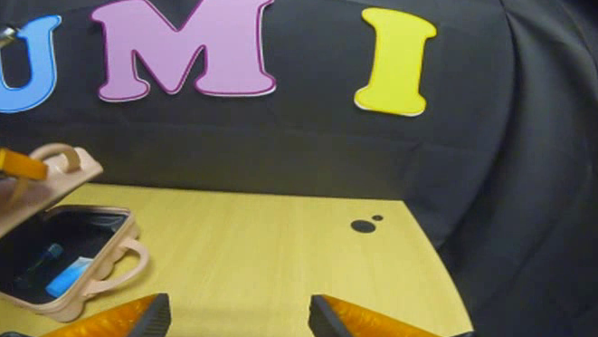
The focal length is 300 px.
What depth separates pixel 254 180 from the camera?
669 millimetres

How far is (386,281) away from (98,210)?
0.570 m

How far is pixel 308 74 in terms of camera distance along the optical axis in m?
0.545

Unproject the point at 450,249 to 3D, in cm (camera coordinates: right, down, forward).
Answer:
(50.9, 27.4, 81.5)

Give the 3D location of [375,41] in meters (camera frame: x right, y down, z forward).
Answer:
(0.170, -0.292, 0.524)

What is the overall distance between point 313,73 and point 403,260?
1.465 feet

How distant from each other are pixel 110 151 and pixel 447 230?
98.2 cm

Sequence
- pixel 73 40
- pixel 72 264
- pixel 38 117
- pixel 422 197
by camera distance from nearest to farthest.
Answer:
1. pixel 72 264
2. pixel 73 40
3. pixel 38 117
4. pixel 422 197

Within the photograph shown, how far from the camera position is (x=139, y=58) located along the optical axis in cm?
47.3

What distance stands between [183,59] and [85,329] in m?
0.541

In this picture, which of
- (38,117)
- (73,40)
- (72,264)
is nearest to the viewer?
(72,264)

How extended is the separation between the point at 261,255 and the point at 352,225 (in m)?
0.228

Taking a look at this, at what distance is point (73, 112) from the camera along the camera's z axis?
504mm

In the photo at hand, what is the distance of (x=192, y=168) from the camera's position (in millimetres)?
630

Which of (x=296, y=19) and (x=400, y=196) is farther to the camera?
(x=400, y=196)

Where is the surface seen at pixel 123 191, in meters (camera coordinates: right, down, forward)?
(-0.453, 0.062, 0.647)

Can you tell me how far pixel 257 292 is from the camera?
0.413m

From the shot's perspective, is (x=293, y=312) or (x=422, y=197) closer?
(x=293, y=312)

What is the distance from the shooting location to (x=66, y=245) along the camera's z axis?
0.408m

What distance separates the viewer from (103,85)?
486 millimetres

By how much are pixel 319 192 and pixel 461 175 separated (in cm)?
41.1

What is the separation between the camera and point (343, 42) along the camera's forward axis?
1.704 ft

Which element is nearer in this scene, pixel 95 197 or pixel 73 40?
pixel 73 40
